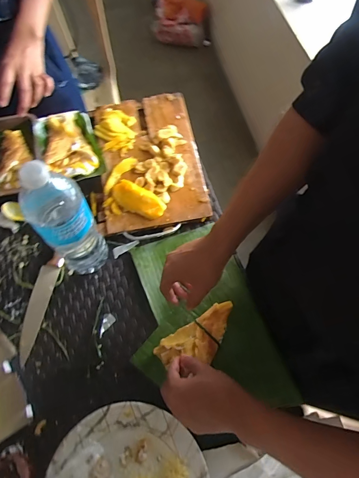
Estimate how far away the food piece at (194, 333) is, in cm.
52.3
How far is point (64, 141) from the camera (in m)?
0.65
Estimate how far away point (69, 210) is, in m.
0.46
